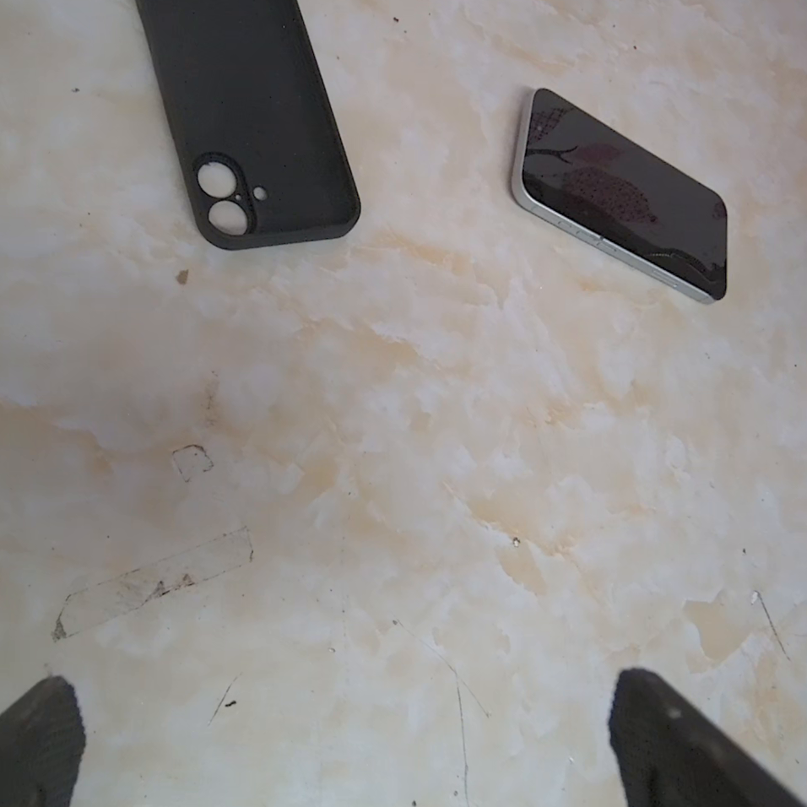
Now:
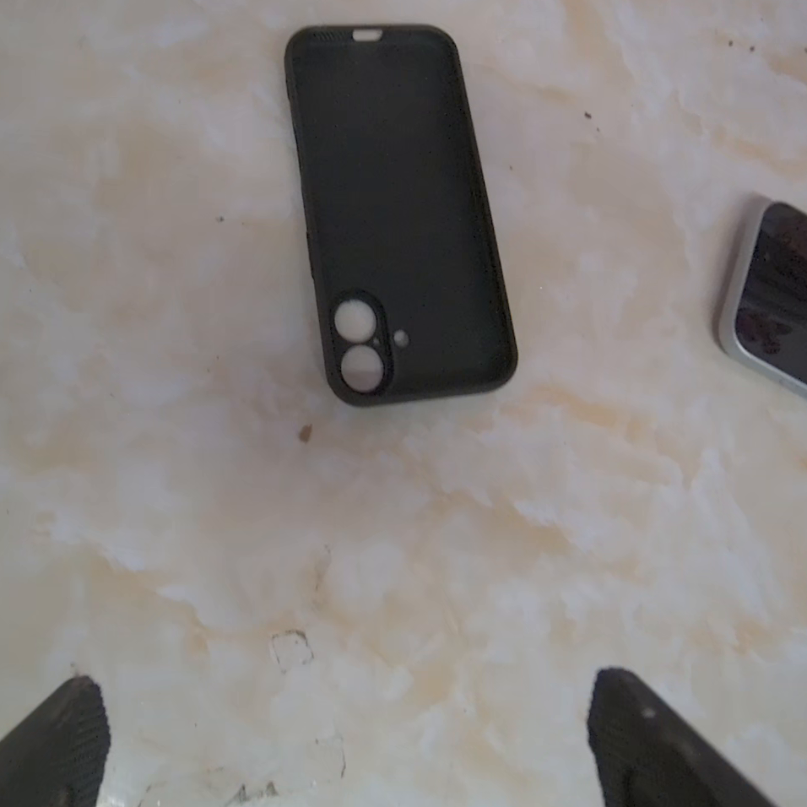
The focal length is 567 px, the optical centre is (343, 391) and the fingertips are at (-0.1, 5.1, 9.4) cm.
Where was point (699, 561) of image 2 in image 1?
[516, 361]
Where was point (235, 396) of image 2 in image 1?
[111, 247]
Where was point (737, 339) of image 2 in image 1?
[526, 194]
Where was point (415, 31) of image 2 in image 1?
out of view
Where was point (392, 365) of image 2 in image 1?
[255, 217]
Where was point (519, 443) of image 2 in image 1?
[369, 278]
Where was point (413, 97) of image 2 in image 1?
out of view
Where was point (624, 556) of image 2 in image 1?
[460, 361]
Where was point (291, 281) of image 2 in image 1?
[153, 145]
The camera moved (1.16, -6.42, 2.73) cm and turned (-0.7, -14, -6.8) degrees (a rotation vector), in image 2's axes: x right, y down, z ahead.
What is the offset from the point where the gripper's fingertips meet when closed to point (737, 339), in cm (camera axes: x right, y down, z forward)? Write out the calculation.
In image 1: (526, 194)
Lens distortion: small, but non-square pixels can throw off triangulation
Depth ≈ 22.8 cm
Right of the camera ≈ 15.8 cm
Down from the camera ≈ -1.9 cm
From the fingertips = (right, down, depth) − fingertips = (15.8, -1.9, 22.8) − (-0.1, 5.1, 9.4) = (15.9, -7.0, 13.4) cm
Between the fingers? no
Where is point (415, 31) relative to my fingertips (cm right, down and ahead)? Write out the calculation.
In image 1: out of view, so can't triangulate
Depth ≈ 24.1 cm
Right of the camera ≈ 3.1 cm
Down from the camera ≈ -14.3 cm
From the fingertips = (right, down, depth) − fingertips = (3.1, -14.3, 24.1) − (-0.1, 5.1, 9.4) = (3.2, -19.4, 14.7) cm
Between the fingers? no
